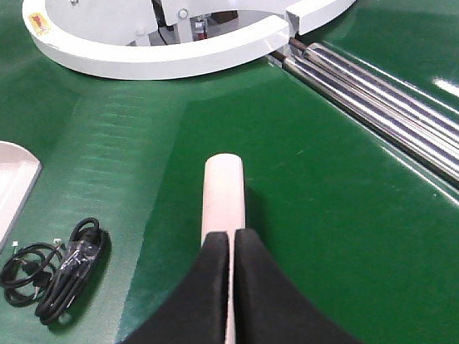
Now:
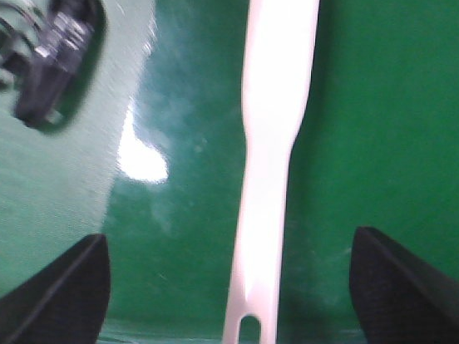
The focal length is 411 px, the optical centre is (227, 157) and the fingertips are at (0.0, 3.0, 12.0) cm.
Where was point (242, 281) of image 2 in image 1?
out of view
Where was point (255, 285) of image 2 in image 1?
out of view
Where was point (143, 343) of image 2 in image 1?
out of view
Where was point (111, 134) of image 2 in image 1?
[107, 326]
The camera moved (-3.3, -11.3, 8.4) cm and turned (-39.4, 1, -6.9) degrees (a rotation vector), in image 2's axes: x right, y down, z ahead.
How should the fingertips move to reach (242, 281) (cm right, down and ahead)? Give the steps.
Match in image 1: out of view, so can't triangulate
Depth ≈ 20.7 cm
Right of the camera = (x − centre x) × depth / focal length = (242 − 227) × 20.7 / 411 = 0.8 cm
Down from the camera = (y − centre y) × depth / focal length = (281 − 157) × 20.7 / 411 = 6.2 cm
From the fingertips = (right, down, depth) − fingertips = (0.8, 6.2, 20.7) − (0.0, 3.0, 12.0) = (0.8, 3.2, 8.7) cm
Is that point where the fingertips would close? no
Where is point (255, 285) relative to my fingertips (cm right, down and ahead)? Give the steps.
Match in image 1: out of view, so can't triangulate
Depth ≈ 20.6 cm
Right of the camera = (x − centre x) × depth / focal length = (255 − 227) × 20.6 / 411 = 1.4 cm
Down from the camera = (y − centre y) × depth / focal length = (285 − 157) × 20.6 / 411 = 6.4 cm
From the fingertips = (right, down, depth) − fingertips = (1.4, 6.4, 20.6) − (0.0, 3.0, 12.0) = (1.4, 3.4, 8.6) cm
Is that point where the fingertips would close? no
